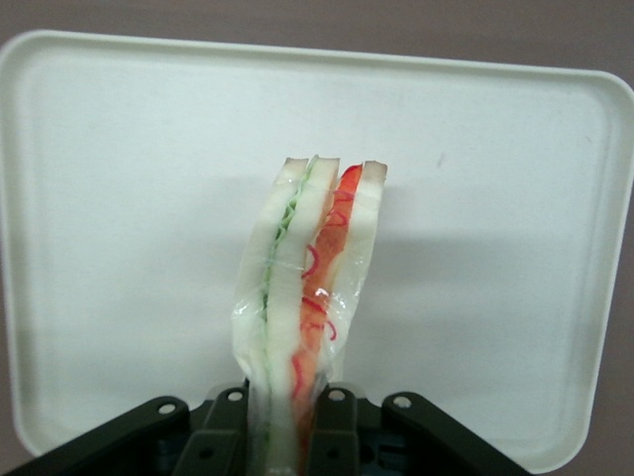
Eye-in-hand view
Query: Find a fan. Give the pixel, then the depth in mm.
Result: I can't see the fan here.
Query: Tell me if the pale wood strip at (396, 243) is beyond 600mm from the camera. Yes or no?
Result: No pale wood strip in view, so I can't say.
Query: Give the pixel coordinates of the tray.
Result: (119, 198)
